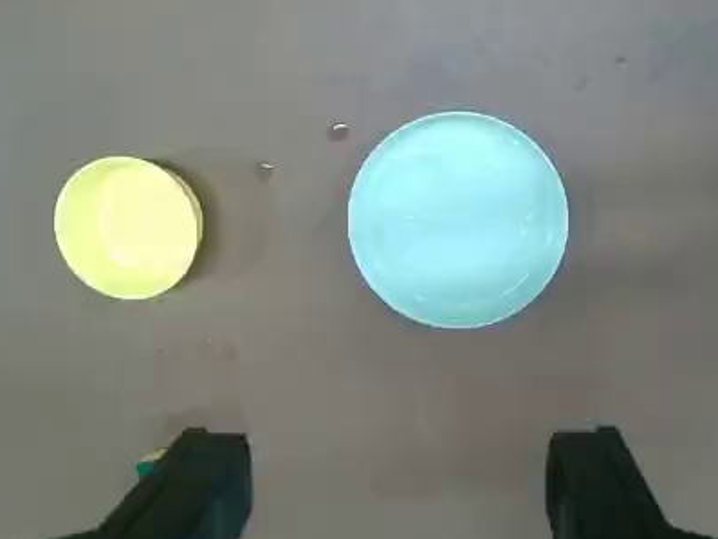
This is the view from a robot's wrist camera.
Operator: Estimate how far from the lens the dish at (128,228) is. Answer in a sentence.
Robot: The camera depth at the dish at (128,228) is 0.634 meters.
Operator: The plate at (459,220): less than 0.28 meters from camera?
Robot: no
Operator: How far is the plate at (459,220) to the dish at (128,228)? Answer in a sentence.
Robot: The direct distance between the plate at (459,220) and the dish at (128,228) works out to 0.287 meters.
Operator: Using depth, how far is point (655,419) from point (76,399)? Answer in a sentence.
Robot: Taking depth into account, point (655,419) and point (76,399) are 0.533 meters apart.
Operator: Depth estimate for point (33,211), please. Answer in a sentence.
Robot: The depth of point (33,211) is 0.653 meters.
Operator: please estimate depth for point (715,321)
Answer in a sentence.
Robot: In this image, the depth of point (715,321) is roughly 0.579 meters.
